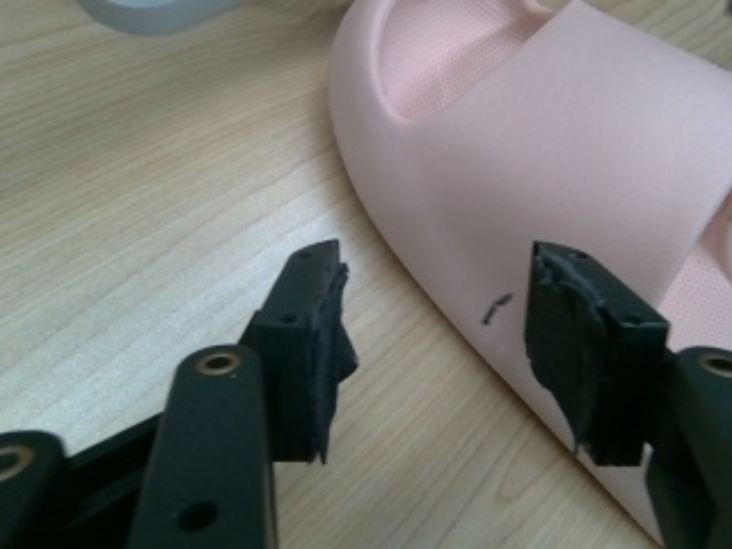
Question: How far off is the spot at pixel column 579, row 339 from whoever took this picture, in inches?
Answer: Close to 3.3 in.

Question: What's the distance from my viewpoint to the spot at pixel column 42, row 193, in inches?
Answer: It's about 6.0 in away.

Question: How far apart are the spot at pixel column 42, row 193 and the spot at pixel column 561, row 527 in real space, point to point, in inches?
Answer: Straight line: 7.5 in.

Question: Between the spot at pixel column 337, row 207 and the spot at pixel column 110, row 248, how far is it, in inches?
Answer: About 2.8 in.

Question: Give me the depth of the spot at pixel column 561, row 527. Report lengths in inches.
Answer: I'd estimate 6.1 in.

Question: Guess how far the spot at pixel column 721, row 170 is from the lens. Report lengths in inches.
Answer: It's roughly 4.5 in from the lens.

